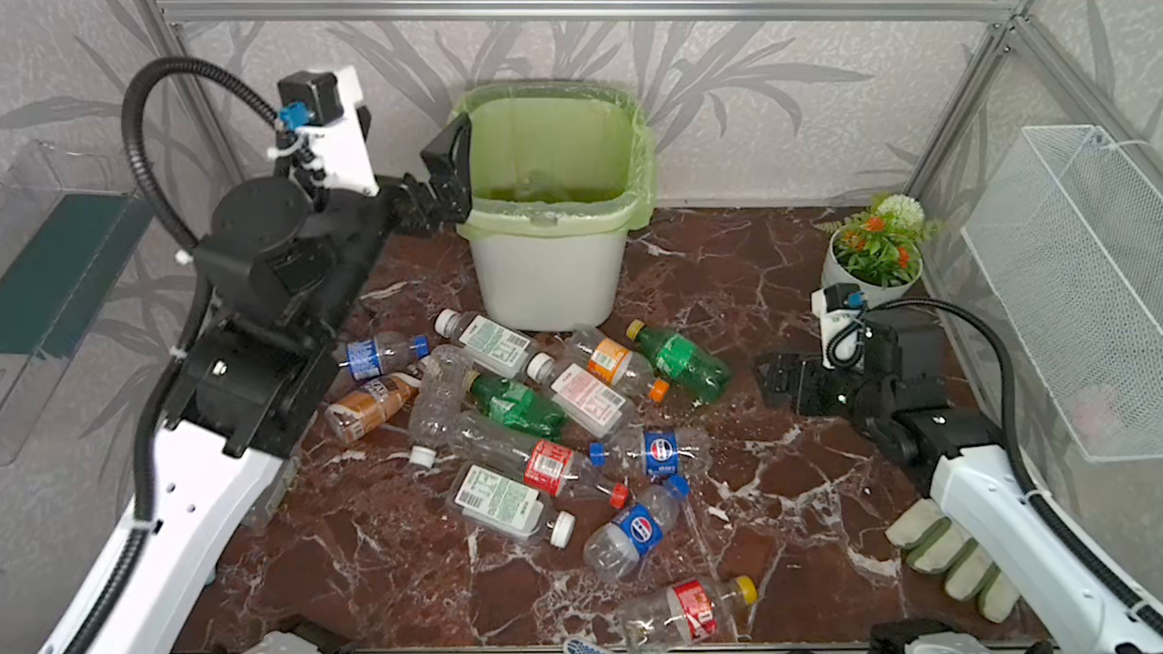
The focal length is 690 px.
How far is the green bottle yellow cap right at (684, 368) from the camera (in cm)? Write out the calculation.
Endpoints: (640, 346), (729, 391)
True size ≈ 13.8 cm
Size in pixels = √((729 - 640)² + (391 - 346)²) = 100 px
Distance from the camera = focal length × true size / size in pixels = 690 × 13.8 / 100 = 95.2 cm
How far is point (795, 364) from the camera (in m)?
0.760
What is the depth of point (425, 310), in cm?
110.5
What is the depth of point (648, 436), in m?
0.892
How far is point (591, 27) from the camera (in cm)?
102.8
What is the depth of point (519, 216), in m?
0.811
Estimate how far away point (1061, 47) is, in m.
0.920
